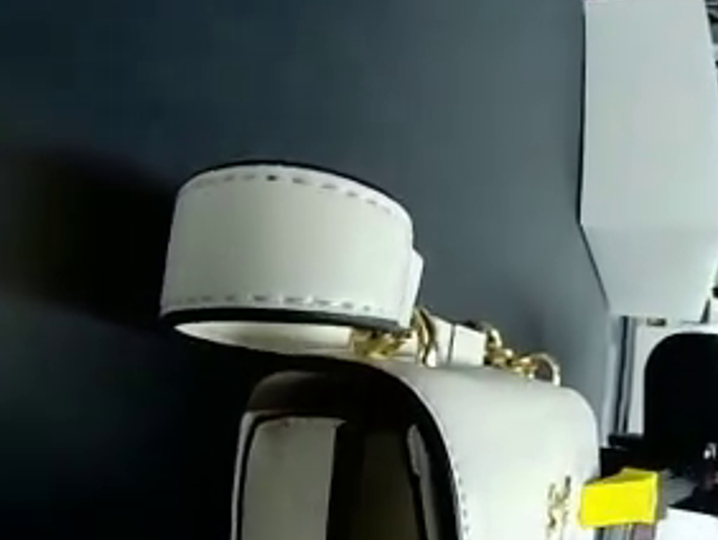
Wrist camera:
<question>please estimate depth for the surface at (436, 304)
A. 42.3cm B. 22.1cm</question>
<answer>B</answer>
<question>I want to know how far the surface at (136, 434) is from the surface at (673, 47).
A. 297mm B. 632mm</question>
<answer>B</answer>
